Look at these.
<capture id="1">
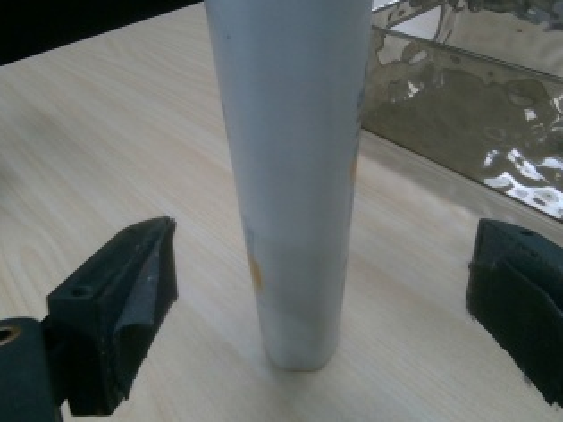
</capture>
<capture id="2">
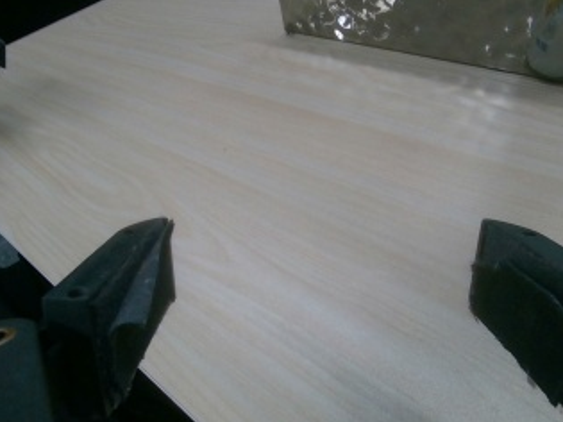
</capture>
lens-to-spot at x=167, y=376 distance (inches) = 6
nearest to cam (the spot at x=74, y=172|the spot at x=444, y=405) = spot at x=444, y=405
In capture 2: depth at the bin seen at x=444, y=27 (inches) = 11
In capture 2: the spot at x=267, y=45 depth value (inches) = 14
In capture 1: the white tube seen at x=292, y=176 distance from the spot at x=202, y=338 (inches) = 4
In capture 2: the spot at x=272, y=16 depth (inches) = 16
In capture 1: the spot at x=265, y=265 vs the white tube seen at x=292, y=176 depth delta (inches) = 1
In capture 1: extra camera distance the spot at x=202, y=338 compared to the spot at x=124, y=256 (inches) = 4
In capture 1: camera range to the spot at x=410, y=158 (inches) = 10
